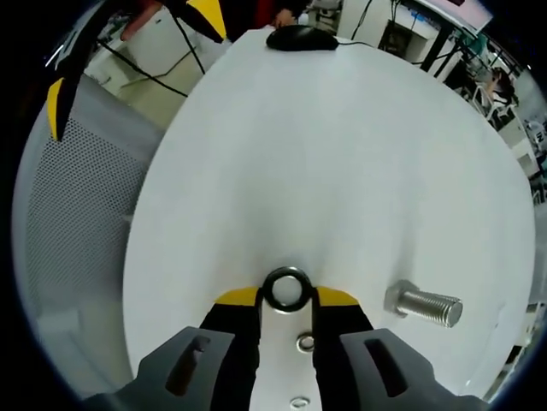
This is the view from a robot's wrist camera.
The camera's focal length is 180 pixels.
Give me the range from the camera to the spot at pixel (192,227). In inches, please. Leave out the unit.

5.2

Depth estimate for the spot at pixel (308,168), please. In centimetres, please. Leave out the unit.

14.1

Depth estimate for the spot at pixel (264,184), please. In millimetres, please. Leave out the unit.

139

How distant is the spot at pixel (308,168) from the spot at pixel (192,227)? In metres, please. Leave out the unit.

0.104

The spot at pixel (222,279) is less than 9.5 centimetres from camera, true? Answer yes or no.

No

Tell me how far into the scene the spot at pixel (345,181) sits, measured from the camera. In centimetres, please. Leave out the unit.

13.8

